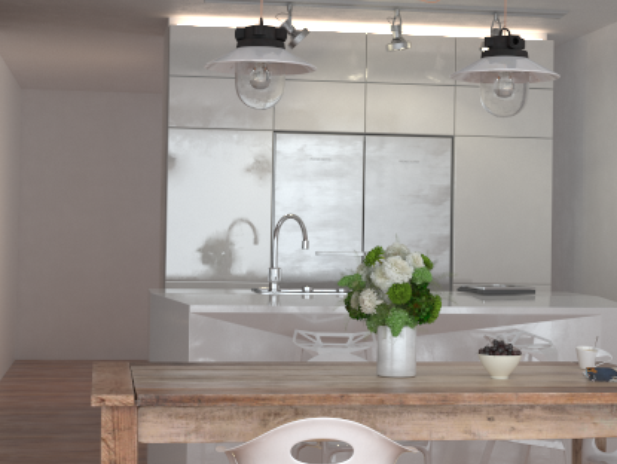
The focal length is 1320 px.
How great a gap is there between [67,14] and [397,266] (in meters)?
4.32

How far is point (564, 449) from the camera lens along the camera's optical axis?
19.1ft

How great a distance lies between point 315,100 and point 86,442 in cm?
243

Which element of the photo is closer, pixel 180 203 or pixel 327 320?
pixel 327 320

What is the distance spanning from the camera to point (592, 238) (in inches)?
324

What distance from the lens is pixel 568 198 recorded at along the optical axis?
8.67 m

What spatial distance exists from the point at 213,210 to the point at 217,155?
13.1 inches

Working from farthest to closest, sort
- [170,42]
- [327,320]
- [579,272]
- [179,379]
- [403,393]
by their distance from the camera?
[579,272], [170,42], [327,320], [179,379], [403,393]

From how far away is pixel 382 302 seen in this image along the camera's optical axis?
4260 mm

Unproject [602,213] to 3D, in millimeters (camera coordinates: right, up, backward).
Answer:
(1808, 115, -8065)

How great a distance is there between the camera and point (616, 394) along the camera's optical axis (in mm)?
4000

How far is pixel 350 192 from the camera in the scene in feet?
26.4

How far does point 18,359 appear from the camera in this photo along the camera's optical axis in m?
12.3

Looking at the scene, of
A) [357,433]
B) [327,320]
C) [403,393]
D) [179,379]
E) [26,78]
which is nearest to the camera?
[357,433]

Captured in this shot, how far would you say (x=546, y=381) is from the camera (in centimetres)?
428

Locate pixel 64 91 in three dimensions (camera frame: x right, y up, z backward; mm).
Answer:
(-2274, 1313, -12317)

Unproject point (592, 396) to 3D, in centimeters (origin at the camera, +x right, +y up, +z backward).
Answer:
(86, -50, -399)

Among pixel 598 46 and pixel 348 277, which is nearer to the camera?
pixel 348 277

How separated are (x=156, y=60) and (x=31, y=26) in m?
1.70

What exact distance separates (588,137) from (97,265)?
18.3 ft

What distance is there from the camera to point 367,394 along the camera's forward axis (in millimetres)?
3887

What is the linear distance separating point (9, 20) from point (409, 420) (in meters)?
5.14
